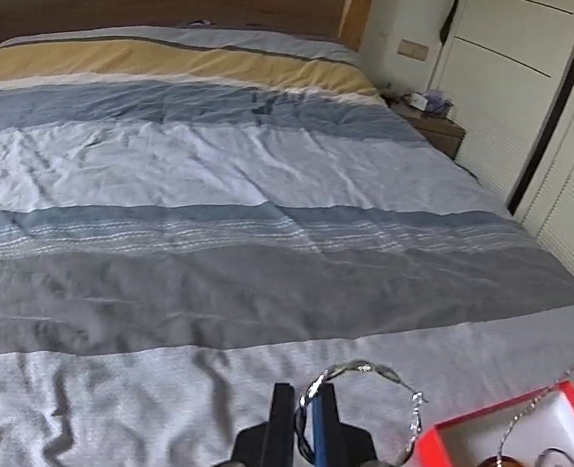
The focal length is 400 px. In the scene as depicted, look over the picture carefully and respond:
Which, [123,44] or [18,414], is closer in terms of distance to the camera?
[18,414]

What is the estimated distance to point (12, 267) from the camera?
0.370 meters

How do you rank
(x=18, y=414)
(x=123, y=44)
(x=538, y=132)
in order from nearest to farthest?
(x=18, y=414) → (x=123, y=44) → (x=538, y=132)

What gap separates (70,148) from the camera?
0.630m

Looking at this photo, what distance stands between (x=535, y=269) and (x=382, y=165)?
0.375 meters

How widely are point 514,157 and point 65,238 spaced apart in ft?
5.212

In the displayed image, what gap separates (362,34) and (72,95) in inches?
50.34

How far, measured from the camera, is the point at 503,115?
4.825ft

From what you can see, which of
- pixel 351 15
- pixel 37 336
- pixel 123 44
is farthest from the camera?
pixel 351 15

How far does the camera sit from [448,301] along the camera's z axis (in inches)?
17.74

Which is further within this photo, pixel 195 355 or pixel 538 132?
pixel 538 132

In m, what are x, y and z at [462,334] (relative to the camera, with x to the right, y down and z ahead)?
(0.200, 0.111, 0.410)

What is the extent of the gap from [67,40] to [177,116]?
26.67 inches

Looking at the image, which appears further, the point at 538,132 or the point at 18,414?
the point at 538,132

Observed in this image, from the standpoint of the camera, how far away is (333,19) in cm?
157.6

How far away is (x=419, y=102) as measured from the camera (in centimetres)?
174.8

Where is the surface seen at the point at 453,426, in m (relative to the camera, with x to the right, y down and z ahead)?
(0.145, 0.164, 0.291)

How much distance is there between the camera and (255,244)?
1.588ft

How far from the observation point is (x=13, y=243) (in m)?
0.403

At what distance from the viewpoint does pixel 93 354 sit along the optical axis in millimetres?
307

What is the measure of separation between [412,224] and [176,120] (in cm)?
52.2

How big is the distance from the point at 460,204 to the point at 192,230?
0.513m

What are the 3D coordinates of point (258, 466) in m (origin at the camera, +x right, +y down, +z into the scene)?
(-0.007, 0.050, 0.075)
